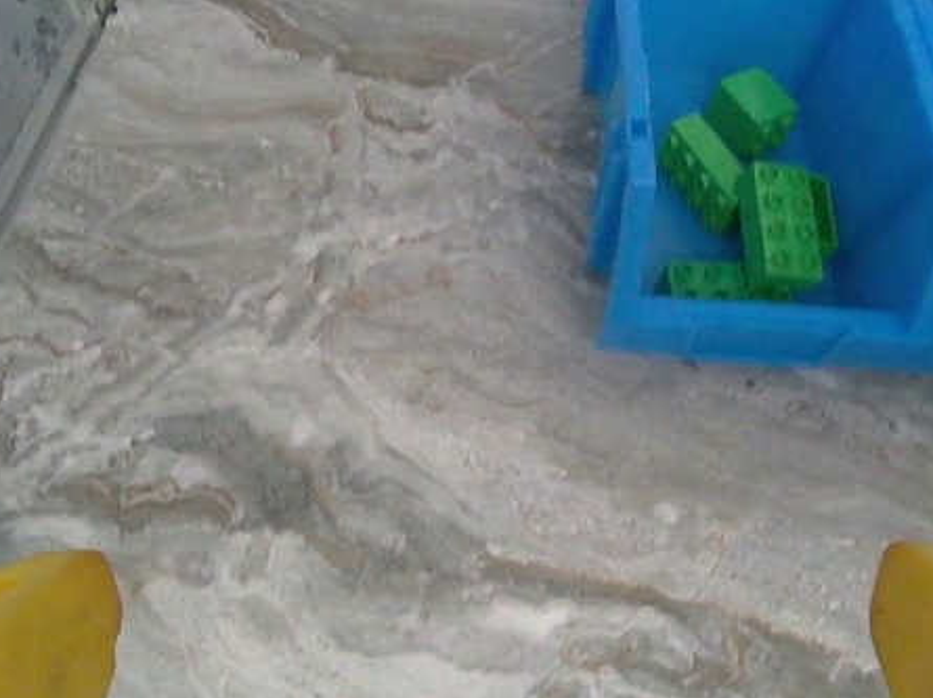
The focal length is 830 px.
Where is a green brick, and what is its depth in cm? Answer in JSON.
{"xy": [751, 114], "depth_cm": 47.5}
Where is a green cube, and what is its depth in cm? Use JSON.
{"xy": [701, 162], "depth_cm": 45.4}
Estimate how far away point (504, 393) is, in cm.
41.3
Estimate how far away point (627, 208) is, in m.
0.350
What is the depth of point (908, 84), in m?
0.393
